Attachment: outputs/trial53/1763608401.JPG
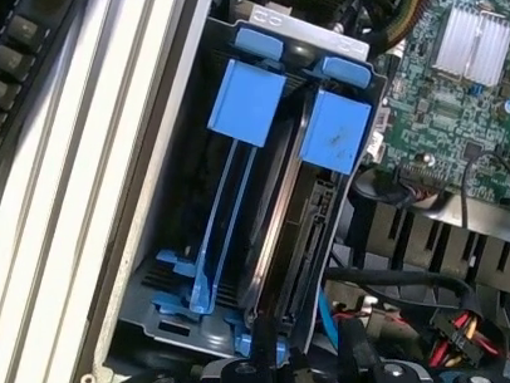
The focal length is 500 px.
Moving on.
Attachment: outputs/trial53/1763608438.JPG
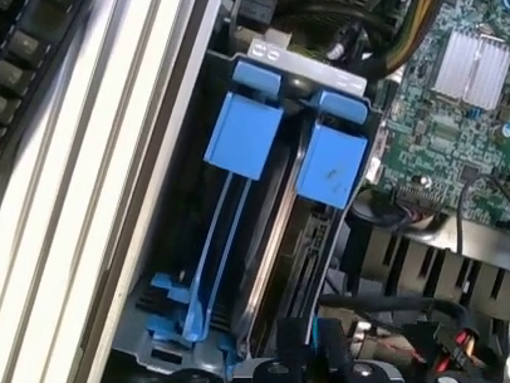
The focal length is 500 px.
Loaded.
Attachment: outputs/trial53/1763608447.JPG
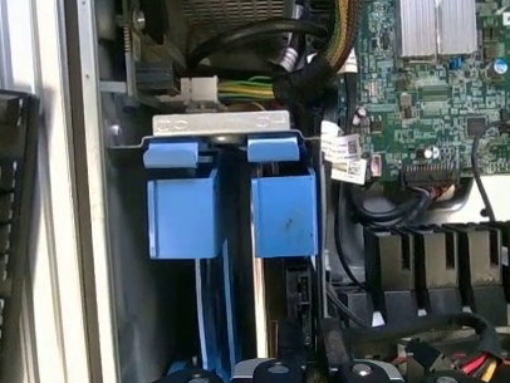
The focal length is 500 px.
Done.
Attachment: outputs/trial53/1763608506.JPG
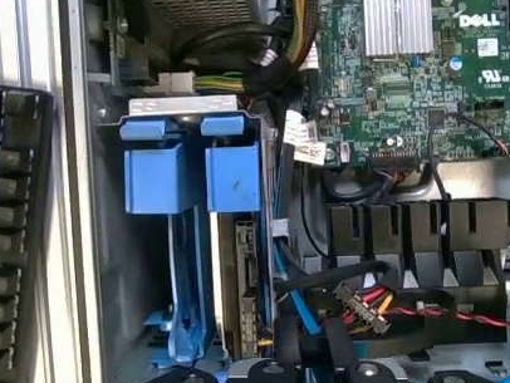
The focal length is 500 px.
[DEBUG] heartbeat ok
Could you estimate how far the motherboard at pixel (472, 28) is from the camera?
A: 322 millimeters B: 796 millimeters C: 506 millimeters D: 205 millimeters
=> A
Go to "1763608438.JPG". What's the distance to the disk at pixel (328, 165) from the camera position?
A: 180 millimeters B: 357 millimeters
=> A
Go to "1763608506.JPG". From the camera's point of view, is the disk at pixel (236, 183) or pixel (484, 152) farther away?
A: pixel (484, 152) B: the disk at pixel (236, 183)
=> A
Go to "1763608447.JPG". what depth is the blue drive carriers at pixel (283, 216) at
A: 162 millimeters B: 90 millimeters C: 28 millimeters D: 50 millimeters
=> A
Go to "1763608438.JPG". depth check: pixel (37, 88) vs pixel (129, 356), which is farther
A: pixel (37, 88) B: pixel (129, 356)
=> A
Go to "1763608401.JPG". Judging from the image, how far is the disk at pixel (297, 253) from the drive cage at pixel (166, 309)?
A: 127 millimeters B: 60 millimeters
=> B
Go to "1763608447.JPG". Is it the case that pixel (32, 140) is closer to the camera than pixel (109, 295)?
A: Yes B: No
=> B
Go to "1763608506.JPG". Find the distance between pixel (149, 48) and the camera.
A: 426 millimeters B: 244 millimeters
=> B
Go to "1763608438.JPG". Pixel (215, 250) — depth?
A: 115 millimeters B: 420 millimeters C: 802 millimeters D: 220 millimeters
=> D
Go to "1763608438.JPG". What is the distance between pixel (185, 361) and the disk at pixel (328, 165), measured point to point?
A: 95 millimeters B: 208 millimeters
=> A
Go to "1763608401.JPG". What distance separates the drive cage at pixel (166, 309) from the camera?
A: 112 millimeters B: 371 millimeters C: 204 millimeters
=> C
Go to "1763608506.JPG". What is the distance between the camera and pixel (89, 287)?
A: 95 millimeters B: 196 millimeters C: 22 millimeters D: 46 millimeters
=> B
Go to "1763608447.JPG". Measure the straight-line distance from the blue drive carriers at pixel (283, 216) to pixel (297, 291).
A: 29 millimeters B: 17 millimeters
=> A
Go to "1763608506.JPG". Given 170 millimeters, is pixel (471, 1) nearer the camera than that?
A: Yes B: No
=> B
